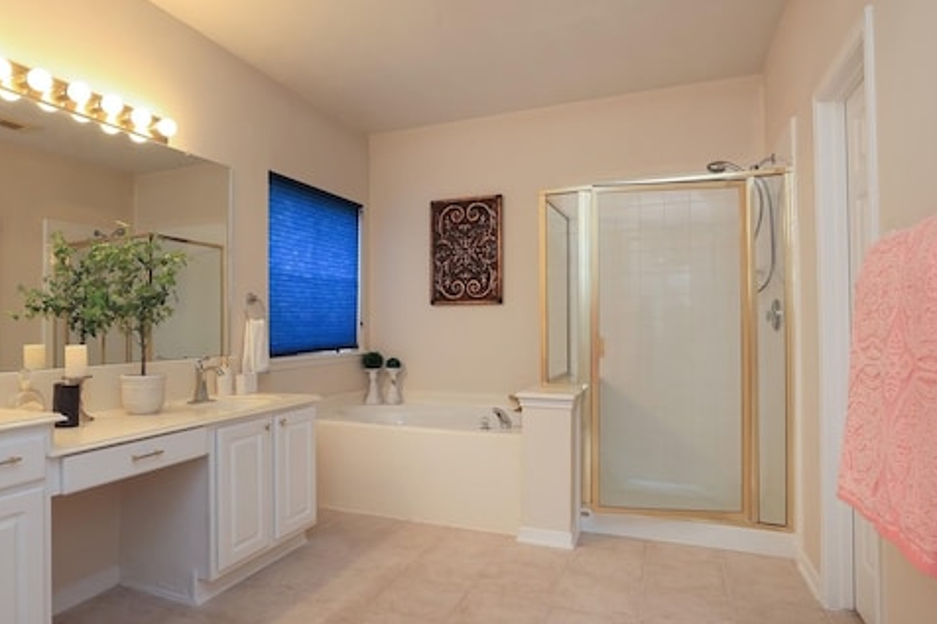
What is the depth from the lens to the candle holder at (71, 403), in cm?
219.1
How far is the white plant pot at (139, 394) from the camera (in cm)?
246.3
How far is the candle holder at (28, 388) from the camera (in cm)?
212.1
